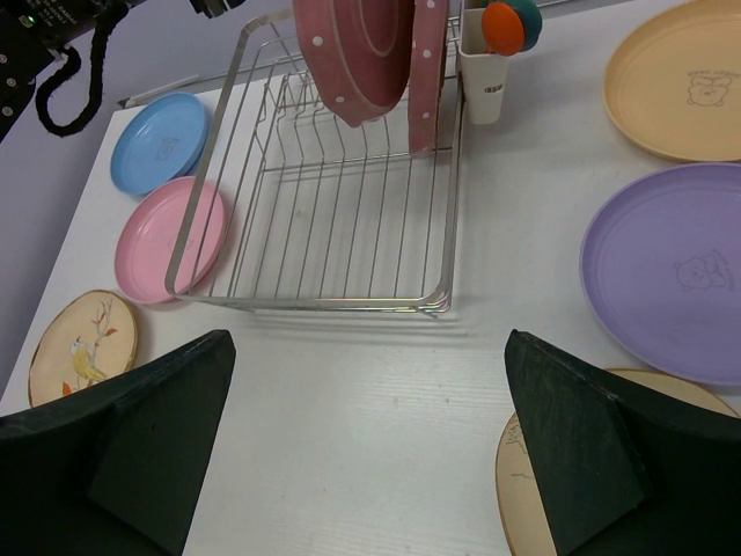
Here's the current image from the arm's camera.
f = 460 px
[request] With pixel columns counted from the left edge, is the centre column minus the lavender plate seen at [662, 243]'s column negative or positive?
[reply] negative
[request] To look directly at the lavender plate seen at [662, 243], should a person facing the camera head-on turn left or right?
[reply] left
